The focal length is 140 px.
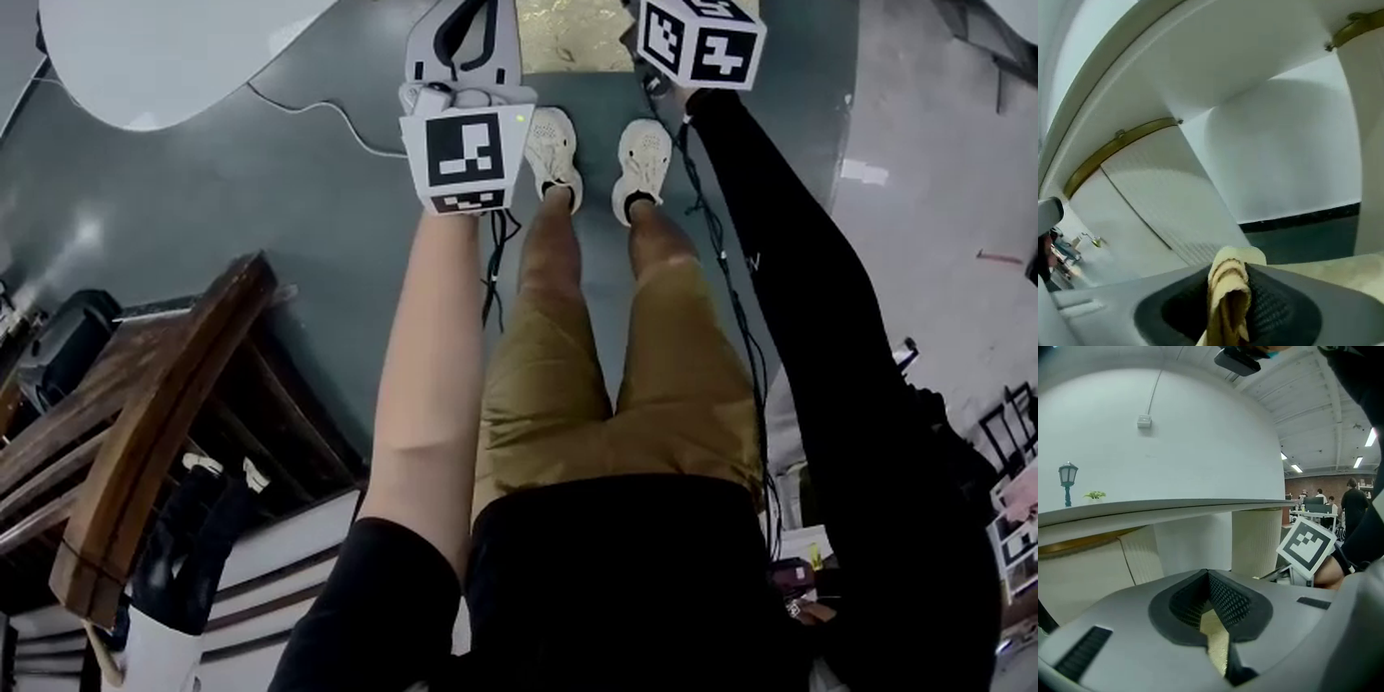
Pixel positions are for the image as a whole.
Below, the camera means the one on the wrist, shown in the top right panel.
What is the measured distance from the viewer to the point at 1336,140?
428 millimetres

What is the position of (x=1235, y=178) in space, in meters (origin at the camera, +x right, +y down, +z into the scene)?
(0.123, 0.024, 0.695)

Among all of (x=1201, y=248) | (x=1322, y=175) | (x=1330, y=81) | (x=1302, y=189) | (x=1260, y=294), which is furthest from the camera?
(x=1302, y=189)

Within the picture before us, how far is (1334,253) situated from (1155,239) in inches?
29.41

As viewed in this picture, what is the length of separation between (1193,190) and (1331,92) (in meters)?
0.580

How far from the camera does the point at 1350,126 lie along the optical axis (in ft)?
1.253

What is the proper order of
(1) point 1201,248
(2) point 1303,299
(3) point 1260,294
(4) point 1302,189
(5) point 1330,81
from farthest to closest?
(4) point 1302,189 → (5) point 1330,81 → (1) point 1201,248 → (3) point 1260,294 → (2) point 1303,299

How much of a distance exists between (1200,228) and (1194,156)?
0.649 ft

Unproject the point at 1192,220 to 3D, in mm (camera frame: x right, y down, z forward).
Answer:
(-45, 113, 321)

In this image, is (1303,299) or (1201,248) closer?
(1303,299)

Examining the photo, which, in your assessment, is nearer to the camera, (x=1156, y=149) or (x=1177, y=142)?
(x=1156, y=149)

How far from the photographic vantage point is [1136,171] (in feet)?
0.840

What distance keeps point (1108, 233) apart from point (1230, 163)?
1.806 feet

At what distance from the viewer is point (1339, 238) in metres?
0.463

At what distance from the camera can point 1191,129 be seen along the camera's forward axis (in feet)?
2.176

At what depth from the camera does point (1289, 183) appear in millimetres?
592

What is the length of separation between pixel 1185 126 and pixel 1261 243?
763 mm

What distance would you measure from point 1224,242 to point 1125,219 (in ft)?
0.888

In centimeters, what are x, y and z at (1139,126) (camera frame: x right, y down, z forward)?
(-14.3, -9.6, 26.9)

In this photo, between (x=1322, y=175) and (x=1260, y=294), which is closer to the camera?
(x=1260, y=294)

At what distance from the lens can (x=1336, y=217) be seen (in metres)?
0.540

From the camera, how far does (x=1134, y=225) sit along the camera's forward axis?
0.254 m

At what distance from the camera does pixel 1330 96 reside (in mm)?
380
